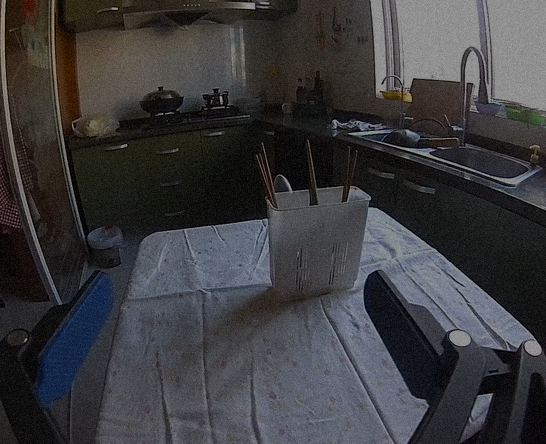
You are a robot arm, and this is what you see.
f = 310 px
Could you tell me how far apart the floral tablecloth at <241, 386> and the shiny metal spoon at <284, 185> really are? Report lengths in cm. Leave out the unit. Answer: 28.3
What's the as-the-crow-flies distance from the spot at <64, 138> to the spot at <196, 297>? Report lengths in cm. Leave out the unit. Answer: 166.4
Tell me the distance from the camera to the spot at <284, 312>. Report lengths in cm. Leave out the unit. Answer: 44.1
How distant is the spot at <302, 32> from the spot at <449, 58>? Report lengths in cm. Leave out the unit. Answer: 129.6
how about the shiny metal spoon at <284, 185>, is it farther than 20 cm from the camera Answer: Yes.
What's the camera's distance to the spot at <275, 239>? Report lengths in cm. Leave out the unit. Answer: 41.4
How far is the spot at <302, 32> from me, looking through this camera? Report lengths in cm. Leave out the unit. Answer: 209.6
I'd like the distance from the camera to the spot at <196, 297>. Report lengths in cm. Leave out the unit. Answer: 47.2
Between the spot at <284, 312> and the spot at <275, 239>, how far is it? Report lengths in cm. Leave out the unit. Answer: 11.6
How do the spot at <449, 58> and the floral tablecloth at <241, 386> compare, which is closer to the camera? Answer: floral tablecloth at <241, 386>
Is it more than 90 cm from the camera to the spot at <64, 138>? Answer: Yes.
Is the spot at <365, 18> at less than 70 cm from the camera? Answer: No.
